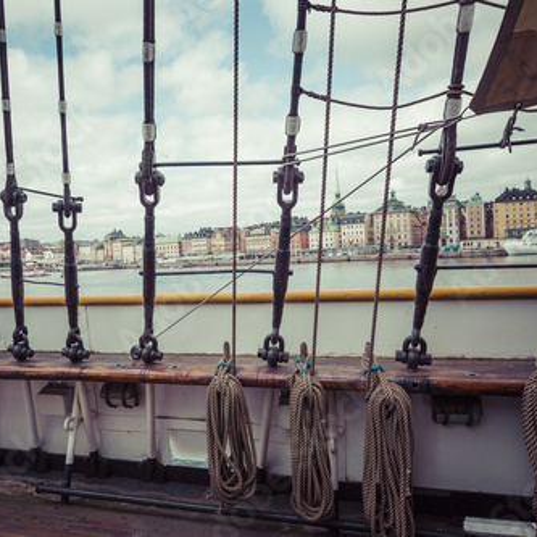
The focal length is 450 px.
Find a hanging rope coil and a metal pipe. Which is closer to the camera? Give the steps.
Hanging rope coil: at (387, 457), depth ≈ 191.1 cm
Metal pipe: at (203, 508), depth ≈ 215.7 cm
Comparison: 191.1 < 215.7
Answer: hanging rope coil
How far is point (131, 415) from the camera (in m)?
2.610
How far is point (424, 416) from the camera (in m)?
2.217
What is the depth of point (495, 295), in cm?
223.3
